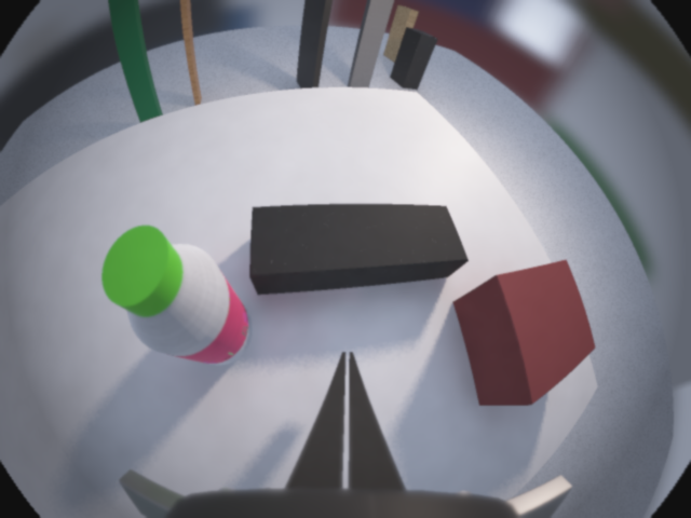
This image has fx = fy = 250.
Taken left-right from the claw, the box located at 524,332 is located 0.11 m right.
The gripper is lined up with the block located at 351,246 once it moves 0.00 m right and 0.07 m up.
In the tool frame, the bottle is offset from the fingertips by 0.06 m left, 0.04 m up and 0.06 m back.
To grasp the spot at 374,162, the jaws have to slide right.
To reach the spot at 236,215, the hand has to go left.
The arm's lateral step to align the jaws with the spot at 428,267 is 0.06 m right.
